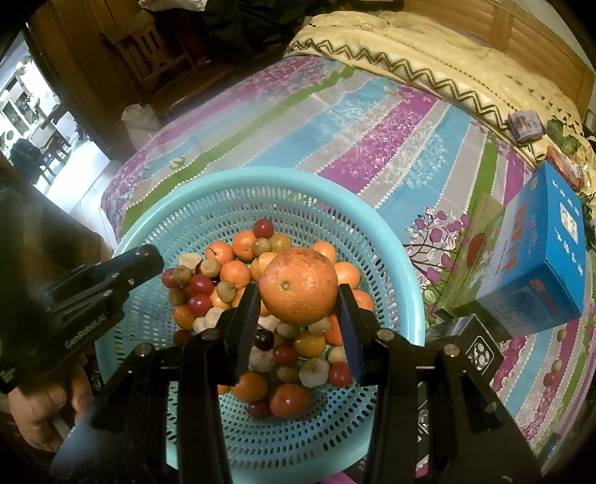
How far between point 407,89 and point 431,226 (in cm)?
46.1

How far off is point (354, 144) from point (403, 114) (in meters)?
0.19

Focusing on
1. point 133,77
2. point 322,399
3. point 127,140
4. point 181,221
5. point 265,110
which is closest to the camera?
point 322,399

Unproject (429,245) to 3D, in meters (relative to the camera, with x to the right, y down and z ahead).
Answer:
(0.200, 0.014, 0.298)

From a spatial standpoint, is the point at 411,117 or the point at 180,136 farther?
the point at 180,136

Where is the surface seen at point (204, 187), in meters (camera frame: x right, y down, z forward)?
(-0.114, -0.063, 0.270)

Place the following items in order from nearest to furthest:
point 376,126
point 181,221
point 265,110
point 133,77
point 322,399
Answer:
point 322,399, point 181,221, point 376,126, point 265,110, point 133,77

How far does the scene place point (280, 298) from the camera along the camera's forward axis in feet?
0.35

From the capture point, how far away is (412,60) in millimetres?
465

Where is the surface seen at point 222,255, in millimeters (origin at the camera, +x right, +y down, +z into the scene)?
(-97, 26, 299)

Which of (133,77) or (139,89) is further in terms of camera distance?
(139,89)

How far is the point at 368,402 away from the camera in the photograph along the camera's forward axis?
158 mm

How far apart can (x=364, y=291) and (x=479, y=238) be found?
0.21 meters

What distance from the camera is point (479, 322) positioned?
0.518ft

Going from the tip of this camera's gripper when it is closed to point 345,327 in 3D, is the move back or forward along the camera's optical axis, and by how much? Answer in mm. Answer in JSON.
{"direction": "back", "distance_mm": 36}

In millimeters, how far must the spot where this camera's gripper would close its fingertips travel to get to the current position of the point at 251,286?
29

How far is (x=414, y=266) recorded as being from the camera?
286mm

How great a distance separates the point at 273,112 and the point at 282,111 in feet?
0.07

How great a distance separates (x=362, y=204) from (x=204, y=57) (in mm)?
1288

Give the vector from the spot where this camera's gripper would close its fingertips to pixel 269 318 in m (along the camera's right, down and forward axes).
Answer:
(-0.030, 0.060, 0.126)

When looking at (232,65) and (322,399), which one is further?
(232,65)

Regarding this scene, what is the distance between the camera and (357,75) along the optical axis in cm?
53.3

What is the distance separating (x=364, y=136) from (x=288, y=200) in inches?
10.17

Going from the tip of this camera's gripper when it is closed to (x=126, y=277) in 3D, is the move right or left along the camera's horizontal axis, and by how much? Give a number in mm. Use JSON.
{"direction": "left", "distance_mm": 120}

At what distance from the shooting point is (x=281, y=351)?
23.0 cm

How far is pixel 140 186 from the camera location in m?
0.40

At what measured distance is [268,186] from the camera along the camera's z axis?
0.899ft
